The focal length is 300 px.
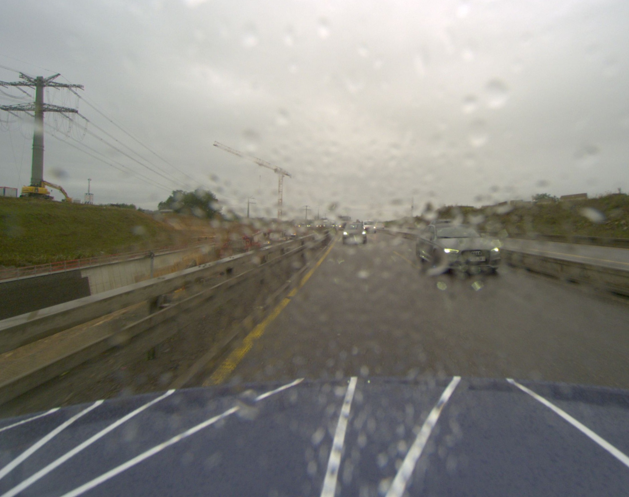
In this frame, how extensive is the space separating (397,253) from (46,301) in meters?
46.8

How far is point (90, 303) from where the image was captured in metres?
49.2

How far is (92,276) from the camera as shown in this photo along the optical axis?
50.6m

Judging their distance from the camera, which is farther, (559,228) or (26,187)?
(26,187)

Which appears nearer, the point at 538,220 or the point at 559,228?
the point at 559,228

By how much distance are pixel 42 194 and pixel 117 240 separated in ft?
60.1

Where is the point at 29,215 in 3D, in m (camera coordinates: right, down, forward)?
(-43.73, -5.42, 54.49)

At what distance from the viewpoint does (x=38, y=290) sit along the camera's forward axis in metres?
42.6

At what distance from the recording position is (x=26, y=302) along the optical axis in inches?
1626

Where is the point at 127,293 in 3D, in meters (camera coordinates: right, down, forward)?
(-29.44, 6.96, 55.05)

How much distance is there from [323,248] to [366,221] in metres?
26.9

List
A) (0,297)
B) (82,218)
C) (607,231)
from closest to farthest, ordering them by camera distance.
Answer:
(607,231) < (0,297) < (82,218)

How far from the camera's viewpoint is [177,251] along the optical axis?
7307cm

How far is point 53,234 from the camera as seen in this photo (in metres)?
54.0

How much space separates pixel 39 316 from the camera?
42.4 m

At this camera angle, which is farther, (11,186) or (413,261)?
(11,186)

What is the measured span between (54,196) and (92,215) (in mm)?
11051

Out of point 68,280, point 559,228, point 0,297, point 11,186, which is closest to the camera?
point 559,228

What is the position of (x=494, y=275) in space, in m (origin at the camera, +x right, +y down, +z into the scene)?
(5.37, 0.80, 8.38)

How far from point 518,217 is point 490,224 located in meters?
3.90

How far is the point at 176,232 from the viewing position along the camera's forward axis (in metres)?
85.0

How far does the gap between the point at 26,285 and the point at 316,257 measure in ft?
142

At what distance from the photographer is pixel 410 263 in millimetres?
11365
